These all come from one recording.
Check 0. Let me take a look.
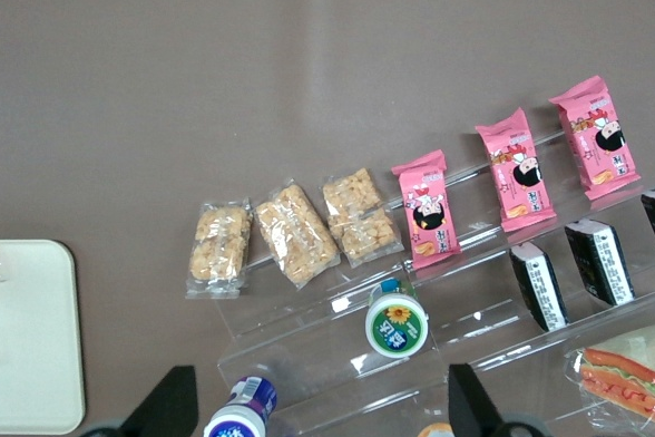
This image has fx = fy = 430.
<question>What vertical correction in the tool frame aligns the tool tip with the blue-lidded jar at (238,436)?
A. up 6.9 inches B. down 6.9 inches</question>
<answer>B</answer>
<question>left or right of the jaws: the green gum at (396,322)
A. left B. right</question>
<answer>B</answer>
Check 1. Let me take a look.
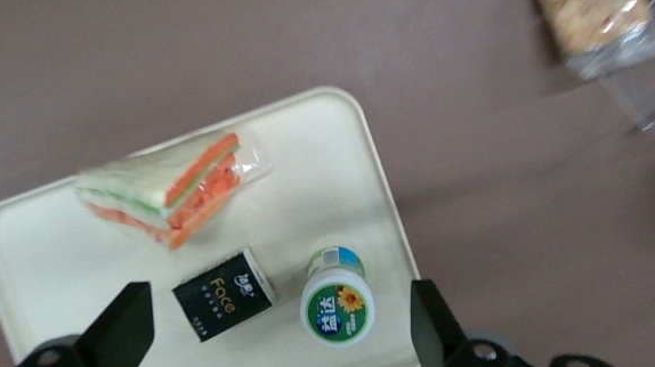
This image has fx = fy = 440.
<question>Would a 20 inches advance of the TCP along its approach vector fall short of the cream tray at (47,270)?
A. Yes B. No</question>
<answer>B</answer>
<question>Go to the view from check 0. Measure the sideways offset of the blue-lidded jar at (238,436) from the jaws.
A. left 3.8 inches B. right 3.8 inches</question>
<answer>A</answer>
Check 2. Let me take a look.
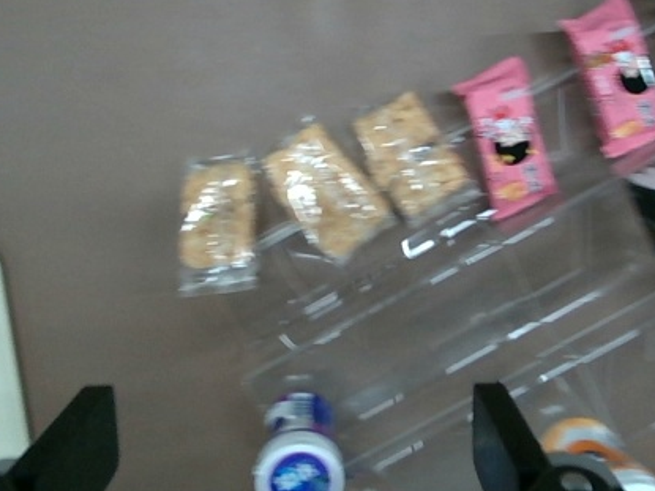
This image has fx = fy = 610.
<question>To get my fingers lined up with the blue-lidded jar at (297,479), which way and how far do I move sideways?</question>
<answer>left 0.7 inches</answer>
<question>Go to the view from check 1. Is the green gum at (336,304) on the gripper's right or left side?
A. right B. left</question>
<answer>A</answer>
